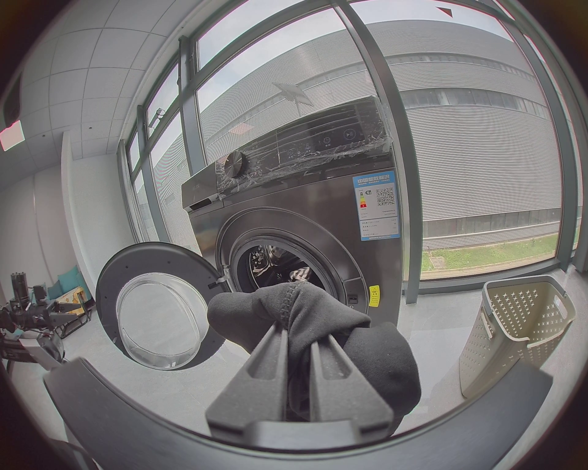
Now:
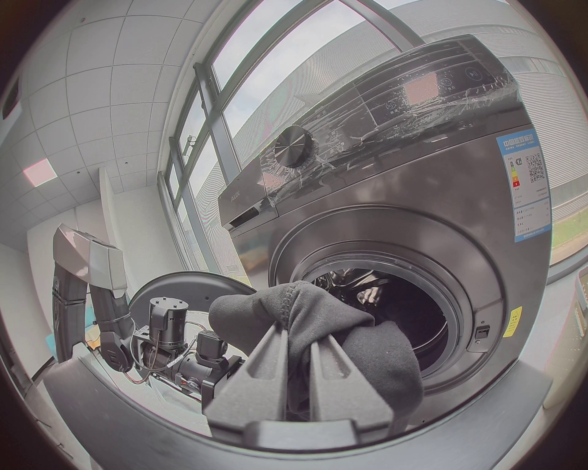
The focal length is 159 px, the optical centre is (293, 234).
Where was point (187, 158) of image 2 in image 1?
[152, 130]
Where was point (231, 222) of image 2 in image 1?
[190, 206]
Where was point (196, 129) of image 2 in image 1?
[167, 102]
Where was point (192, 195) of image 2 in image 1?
[151, 169]
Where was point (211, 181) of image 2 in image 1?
[171, 154]
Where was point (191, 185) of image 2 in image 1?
[152, 158]
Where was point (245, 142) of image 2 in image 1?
[212, 126]
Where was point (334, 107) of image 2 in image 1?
[263, 144]
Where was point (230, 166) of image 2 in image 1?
[194, 147]
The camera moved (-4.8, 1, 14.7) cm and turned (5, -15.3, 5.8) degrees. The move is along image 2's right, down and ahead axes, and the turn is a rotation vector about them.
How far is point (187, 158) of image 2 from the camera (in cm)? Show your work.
Match in image 1: (152, 130)
Lens distortion: too large to triangulate
Depth ≈ 201.4 cm
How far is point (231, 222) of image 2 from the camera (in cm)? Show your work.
Match in image 1: (190, 206)
Lens distortion: too large to triangulate
Depth ≈ 37.1 cm
